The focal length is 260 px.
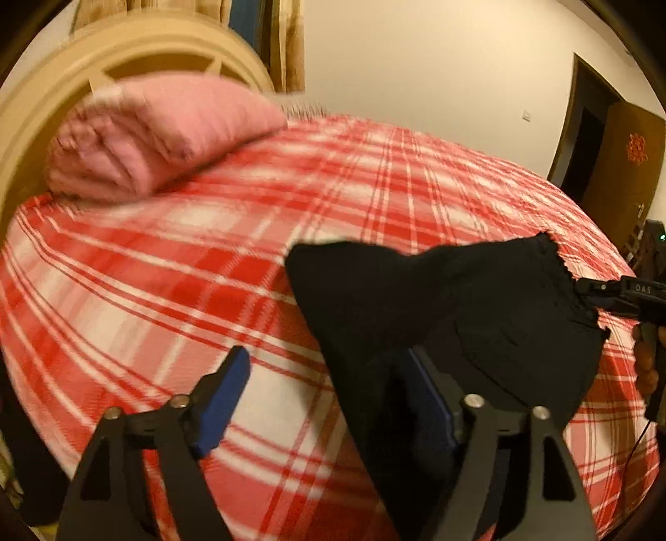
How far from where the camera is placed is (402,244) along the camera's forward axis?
0.267 metres

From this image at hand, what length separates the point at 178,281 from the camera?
194mm

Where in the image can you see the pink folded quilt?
[154, 133]

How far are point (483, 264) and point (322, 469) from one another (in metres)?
0.196

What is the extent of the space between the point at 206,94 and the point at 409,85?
1872 millimetres

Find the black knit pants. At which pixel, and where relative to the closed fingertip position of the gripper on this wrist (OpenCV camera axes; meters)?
(441, 316), offset (0.078, -0.013, 0.026)

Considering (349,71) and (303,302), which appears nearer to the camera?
(303,302)

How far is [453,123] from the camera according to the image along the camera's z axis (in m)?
1.605

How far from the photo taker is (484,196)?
45.8cm

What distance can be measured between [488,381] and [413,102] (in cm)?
215.6

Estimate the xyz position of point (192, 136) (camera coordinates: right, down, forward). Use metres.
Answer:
(-0.185, -0.206, 0.277)

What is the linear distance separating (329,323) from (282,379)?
0.046 metres

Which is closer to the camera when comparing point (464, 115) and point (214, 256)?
point (214, 256)

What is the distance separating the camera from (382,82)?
1451 mm

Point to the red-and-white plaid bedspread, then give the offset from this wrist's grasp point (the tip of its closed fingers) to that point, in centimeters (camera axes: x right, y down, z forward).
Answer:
[175,266], offset (-13.8, -5.1, 7.6)

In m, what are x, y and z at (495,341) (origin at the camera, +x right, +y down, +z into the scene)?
(0.117, 0.039, 0.144)

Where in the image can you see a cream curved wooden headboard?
(38, 96)

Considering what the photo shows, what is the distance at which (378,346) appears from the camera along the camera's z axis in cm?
13.7

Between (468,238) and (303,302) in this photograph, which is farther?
(468,238)

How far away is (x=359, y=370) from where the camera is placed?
12.6 cm

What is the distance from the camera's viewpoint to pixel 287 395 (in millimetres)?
142
